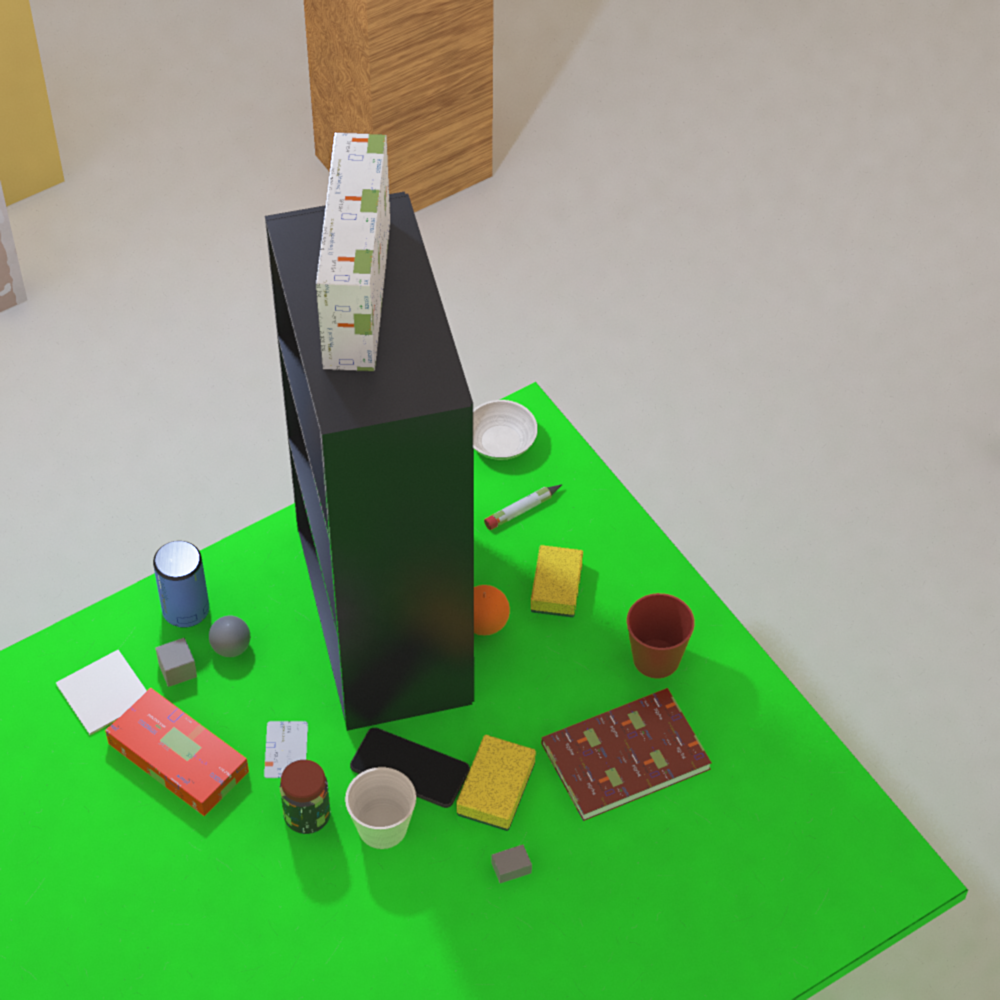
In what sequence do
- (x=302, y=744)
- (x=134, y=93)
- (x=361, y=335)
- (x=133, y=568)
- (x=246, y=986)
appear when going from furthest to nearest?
(x=134, y=93) → (x=133, y=568) → (x=302, y=744) → (x=246, y=986) → (x=361, y=335)

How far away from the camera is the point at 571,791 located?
314.6cm

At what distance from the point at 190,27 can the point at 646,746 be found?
2350 mm

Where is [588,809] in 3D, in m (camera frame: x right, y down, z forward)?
(0.115, 0.404, 3.130)

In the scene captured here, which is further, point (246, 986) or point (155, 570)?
point (155, 570)

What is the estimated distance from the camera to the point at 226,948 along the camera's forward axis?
3027mm

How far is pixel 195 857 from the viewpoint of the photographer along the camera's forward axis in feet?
10.182

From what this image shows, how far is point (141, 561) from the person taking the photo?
13.624 feet

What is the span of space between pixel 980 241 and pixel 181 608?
79.36 inches

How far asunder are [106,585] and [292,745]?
1018 millimetres

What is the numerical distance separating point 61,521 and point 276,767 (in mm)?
1167

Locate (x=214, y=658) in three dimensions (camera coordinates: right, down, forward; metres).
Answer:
(-0.391, 0.217, 3.286)

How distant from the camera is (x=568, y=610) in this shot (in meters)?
3.316

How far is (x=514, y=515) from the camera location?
11.221ft

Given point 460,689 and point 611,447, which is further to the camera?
point 611,447

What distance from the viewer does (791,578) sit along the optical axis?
4.141 meters

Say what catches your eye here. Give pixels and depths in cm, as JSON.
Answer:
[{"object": "phone", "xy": [413, 762], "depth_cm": 318.1}, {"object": "block", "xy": [511, 863], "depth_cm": 307.4}]

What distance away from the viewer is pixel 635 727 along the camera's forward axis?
320.5cm
